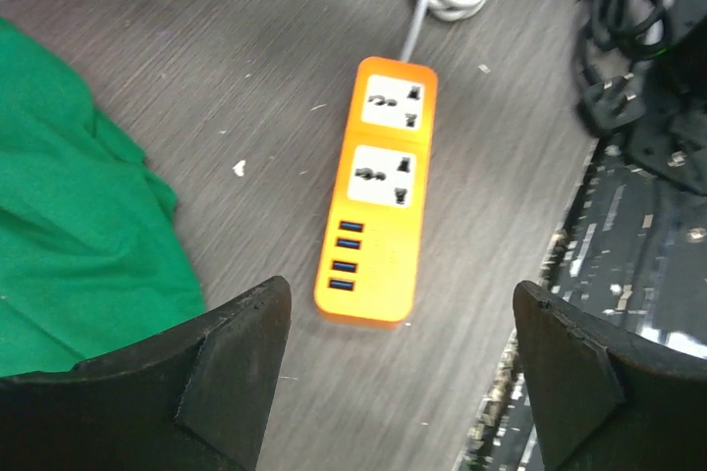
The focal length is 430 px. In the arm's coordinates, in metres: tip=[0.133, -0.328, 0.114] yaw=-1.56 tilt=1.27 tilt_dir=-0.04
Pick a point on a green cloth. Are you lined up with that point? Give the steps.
Green cloth: at (94, 280)
Spot straight below the gripper: (381, 326)
Error right in the image ≈ -0.135 m
Error up in the image ≈ 0.016 m
Image right, in the arm's axes = (cos(yaw), sin(yaw)) = (cos(-1.56), sin(-1.56)) = (0.011, -1.000)
Image up, in the arm's axes = (-sin(yaw), cos(yaw)) = (1.000, 0.011)
Move = error right · image right + error up · image up = -0.135 · (0.011, -1.000) + 0.016 · (1.000, 0.011) = (0.015, 0.135) m
Target = tip + move = (0.133, -0.328) + (0.015, 0.135) = (0.148, -0.193) m
Length of the move = √(0.015² + 0.135²) = 0.136 m
Lined up (within 0.02 m)? 0.136 ≥ 0.02, so no
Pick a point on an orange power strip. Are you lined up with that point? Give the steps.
Orange power strip: at (366, 279)
Spot straight below the gripper: (381, 326)
Error right in the image ≈ -0.009 m
Error up in the image ≈ 0.022 m
Image right, in the arm's axes = (cos(yaw), sin(yaw)) = (cos(-1.56), sin(-1.56)) = (0.011, -1.000)
Image up, in the arm's axes = (-sin(yaw), cos(yaw)) = (1.000, 0.011)
Move = error right · image right + error up · image up = -0.009 · (0.011, -1.000) + 0.022 · (1.000, 0.011) = (0.022, 0.009) m
Target = tip + move = (0.133, -0.328) + (0.022, 0.009) = (0.155, -0.319) m
Length of the move = √(0.022² + 0.009²) = 0.024 m
Lined up (within 0.02 m)? 0.024 ≥ 0.02, so no
